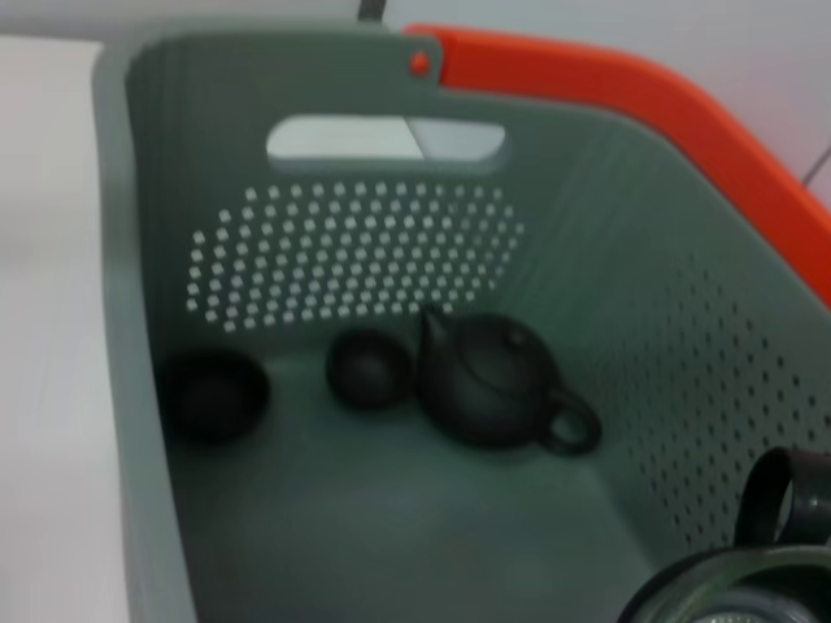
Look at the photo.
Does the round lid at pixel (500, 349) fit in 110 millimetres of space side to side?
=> yes
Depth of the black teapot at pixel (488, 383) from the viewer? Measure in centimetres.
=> 39.9 centimetres
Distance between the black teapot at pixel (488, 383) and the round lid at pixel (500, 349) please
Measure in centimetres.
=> 1.9 centimetres
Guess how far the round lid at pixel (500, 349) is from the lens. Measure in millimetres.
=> 406 millimetres
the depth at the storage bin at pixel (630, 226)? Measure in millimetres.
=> 385 millimetres
